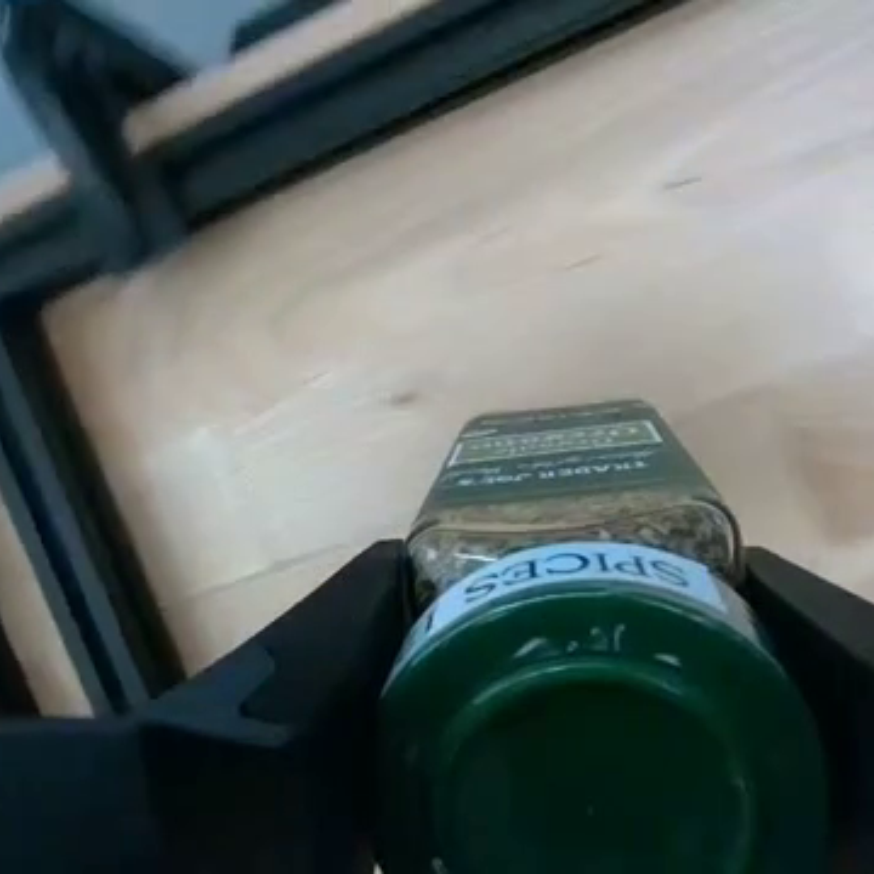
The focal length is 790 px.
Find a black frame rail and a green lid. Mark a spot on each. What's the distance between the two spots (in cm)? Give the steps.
Black frame rail: pixel (10, 486), depth ≈ 22.6 cm
Green lid: pixel (603, 744), depth ≈ 6.9 cm
Difference across the image ≈ 14.6 cm
Depth difference = 22.6 - 6.9 = 15.7 cm
Straight-line distance = √(difference across the image² + depth difference²) = √(14.6² + 15.7²) = 21.4 cm
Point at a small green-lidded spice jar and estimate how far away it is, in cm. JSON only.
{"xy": [571, 525], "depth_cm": 8.9}
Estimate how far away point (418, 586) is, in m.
0.091
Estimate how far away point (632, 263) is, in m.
0.210
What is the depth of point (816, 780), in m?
0.069
